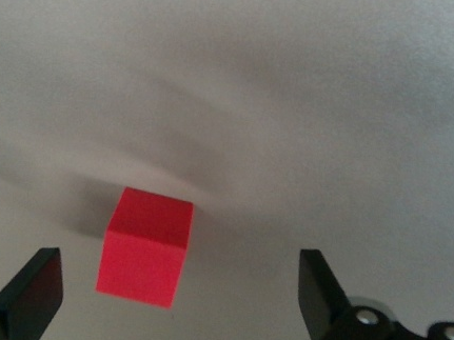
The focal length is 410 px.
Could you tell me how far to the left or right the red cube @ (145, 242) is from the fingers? left: 13 millimetres
